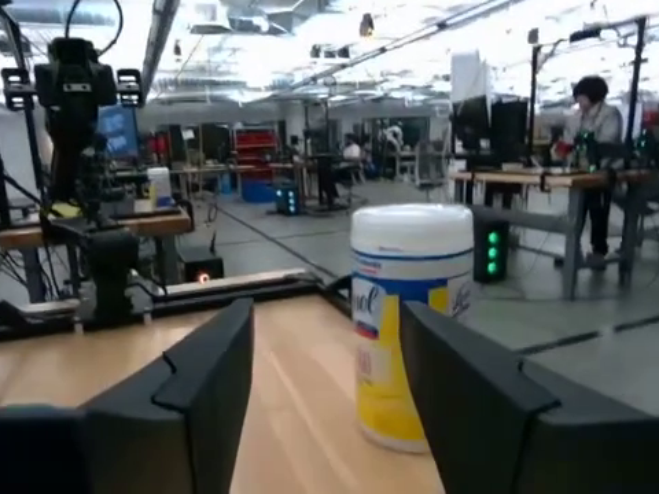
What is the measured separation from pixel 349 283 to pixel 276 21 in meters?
5.716

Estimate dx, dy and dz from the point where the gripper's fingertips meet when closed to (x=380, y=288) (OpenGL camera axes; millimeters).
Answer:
(41, -17, -267)

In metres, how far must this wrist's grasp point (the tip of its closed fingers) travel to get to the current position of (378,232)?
0.266

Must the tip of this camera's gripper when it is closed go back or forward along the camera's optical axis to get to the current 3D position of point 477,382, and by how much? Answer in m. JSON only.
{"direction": "back", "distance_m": 0.037}

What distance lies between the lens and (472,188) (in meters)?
4.292

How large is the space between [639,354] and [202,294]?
2.572 m

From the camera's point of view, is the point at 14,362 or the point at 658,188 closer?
the point at 14,362

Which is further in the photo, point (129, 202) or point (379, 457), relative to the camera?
point (129, 202)

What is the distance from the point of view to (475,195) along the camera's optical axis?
14.390 feet

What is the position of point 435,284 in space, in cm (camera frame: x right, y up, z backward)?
(8.4, -3.0, -36.7)

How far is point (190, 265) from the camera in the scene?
2.682 meters

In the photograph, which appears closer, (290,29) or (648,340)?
(648,340)

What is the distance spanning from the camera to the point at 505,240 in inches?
149.59

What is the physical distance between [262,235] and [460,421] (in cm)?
574.5

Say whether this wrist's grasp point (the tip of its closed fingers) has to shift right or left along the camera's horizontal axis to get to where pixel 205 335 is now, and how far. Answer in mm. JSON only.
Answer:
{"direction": "left", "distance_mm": 24}

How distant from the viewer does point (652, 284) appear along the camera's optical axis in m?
3.610

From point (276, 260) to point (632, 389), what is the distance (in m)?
3.118

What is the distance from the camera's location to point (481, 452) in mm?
73

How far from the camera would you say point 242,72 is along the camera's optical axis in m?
5.835

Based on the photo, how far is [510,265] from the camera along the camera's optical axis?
4.131 m

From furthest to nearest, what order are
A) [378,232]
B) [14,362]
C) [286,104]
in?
[286,104], [14,362], [378,232]

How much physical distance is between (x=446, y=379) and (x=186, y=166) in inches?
252.36

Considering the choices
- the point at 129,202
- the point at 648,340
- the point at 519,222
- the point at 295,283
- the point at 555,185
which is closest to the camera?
the point at 295,283

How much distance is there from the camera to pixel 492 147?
438.2 centimetres

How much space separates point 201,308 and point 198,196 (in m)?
6.133

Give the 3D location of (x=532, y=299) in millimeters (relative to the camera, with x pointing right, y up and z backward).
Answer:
(1459, -383, -3368)

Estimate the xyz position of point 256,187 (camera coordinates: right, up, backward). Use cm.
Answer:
(-113.0, 91.2, -675.0)
